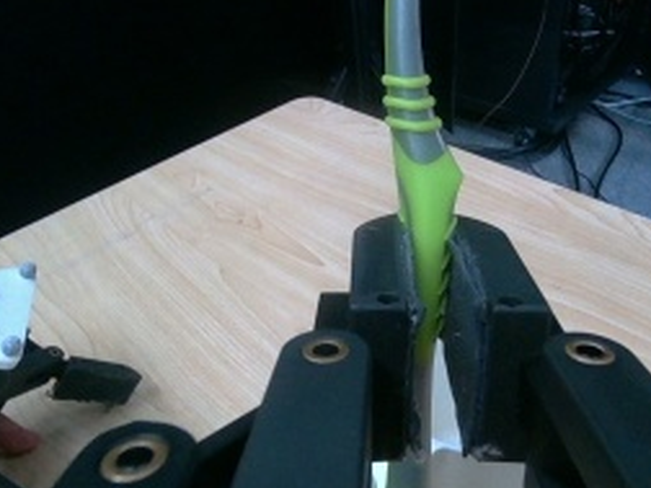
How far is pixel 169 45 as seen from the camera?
110.2 cm

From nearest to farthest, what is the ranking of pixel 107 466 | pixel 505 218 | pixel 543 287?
1. pixel 107 466
2. pixel 543 287
3. pixel 505 218

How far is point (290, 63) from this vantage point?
136.5cm

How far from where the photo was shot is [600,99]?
1.702m

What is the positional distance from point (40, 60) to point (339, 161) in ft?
2.181

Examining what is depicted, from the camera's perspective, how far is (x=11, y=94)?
3.036ft

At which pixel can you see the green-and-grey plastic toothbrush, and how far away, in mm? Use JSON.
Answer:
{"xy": [419, 174], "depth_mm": 95}

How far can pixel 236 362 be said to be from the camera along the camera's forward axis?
13.89 inches

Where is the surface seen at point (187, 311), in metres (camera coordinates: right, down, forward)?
(-0.093, 0.046, 0.393)

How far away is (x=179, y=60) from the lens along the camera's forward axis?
113.0 cm

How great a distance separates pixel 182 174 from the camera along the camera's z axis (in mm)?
537

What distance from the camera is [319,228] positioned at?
448mm

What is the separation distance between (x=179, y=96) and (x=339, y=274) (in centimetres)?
87.6

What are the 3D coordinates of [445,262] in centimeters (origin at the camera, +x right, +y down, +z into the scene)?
(2.1, 0.3, 9.8)

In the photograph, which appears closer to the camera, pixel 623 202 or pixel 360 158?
pixel 360 158

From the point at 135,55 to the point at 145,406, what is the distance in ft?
2.897

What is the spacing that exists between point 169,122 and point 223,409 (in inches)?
36.88

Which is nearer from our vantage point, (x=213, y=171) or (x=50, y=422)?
(x=50, y=422)
